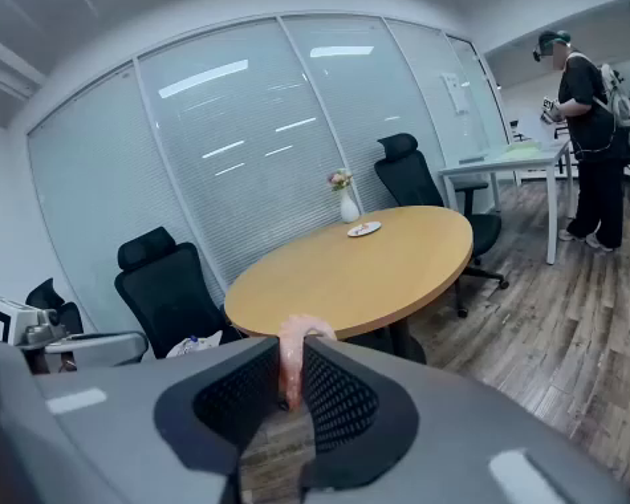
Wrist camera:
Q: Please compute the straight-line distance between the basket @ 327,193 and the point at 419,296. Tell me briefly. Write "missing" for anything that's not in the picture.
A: missing
Q: What distance is the point at 216,211 from the camera at? Tell me briefly.
A: The depth is 1.15 m.
Q: Point to the white vase, then give the depth in m. Write "missing" for anything that's not in the picture.
A: 349,207, 1.14 m
